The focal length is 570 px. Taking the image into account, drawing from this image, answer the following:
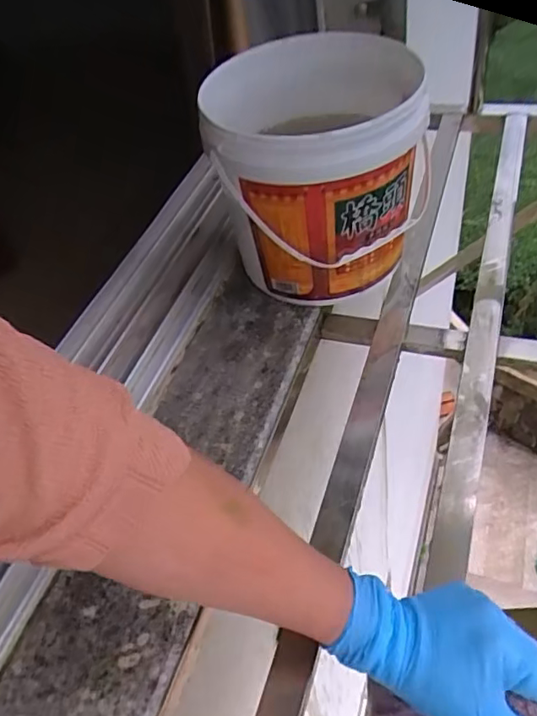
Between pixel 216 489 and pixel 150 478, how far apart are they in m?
0.04

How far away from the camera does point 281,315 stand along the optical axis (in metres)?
0.61

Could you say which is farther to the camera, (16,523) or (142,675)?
(142,675)

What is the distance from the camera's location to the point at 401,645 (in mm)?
348

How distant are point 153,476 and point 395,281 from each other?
1.394 feet

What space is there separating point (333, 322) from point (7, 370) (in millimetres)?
454

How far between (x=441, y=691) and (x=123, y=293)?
0.47m

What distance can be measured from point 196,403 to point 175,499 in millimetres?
251

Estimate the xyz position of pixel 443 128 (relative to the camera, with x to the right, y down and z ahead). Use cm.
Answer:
(25.8, -33.8, 83.3)

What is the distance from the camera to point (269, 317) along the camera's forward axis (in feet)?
2.01

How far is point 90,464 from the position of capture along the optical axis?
266mm

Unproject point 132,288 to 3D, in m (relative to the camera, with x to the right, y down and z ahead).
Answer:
(-0.149, -0.076, 0.618)

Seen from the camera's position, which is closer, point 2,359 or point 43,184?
point 2,359

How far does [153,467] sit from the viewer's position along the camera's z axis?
0.29 meters

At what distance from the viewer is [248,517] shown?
12.77 inches

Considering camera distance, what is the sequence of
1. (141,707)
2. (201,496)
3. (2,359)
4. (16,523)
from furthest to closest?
(141,707)
(201,496)
(16,523)
(2,359)

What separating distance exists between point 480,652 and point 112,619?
10.31 inches

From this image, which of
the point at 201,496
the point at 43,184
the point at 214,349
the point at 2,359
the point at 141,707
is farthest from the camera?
the point at 214,349

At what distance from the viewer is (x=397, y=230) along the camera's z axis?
563 mm

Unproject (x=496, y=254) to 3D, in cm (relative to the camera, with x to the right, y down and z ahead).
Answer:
(25.7, -11.7, 63.9)

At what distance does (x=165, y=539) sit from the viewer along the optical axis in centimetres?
30.2

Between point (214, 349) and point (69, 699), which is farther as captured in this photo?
point (214, 349)

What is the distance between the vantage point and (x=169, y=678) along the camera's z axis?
0.40 meters
